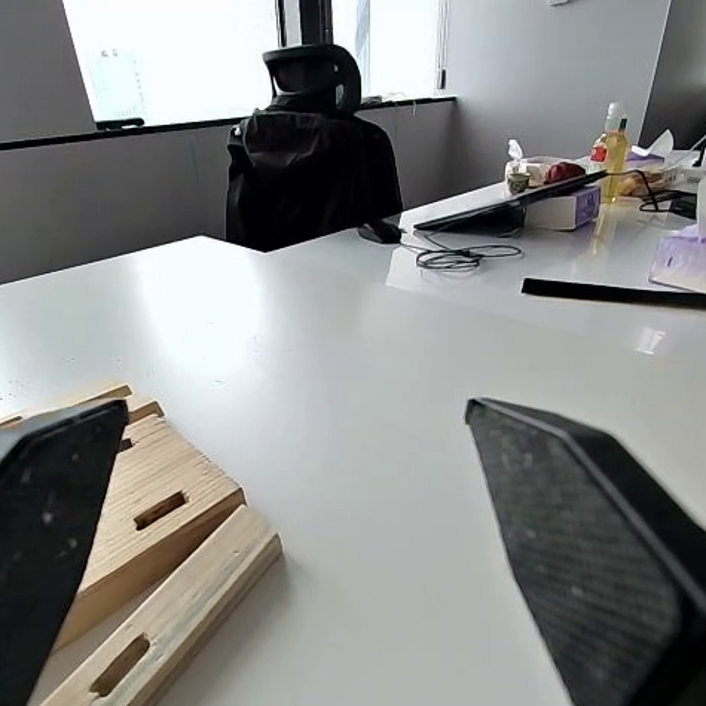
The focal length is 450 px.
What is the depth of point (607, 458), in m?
0.07
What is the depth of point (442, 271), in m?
0.74
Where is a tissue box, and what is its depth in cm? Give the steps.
Position in the image: (577, 208)
Endpoints: (527, 224), (599, 202)
Span in pixels = sqrt((599 - 527)**2 + (224 - 202)**2) = 75 px
Physical span ~ 14.5 cm
Depth = focal length * physical span / span in pixels = 450 * 14.5 / 75 = 87.0 cm
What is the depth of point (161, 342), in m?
0.58
